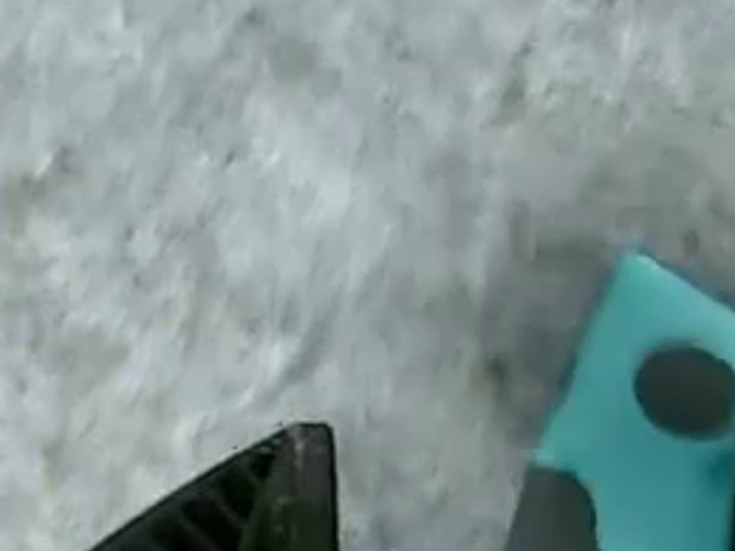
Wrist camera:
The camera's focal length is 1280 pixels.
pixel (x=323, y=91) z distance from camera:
12.7 cm
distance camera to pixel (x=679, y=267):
13.5 cm
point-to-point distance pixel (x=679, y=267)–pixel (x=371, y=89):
3.8 cm
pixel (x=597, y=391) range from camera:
12.8 cm
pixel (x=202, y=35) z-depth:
12.6 cm
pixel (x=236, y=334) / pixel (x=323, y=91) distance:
2.9 cm
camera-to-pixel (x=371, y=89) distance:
12.7 cm
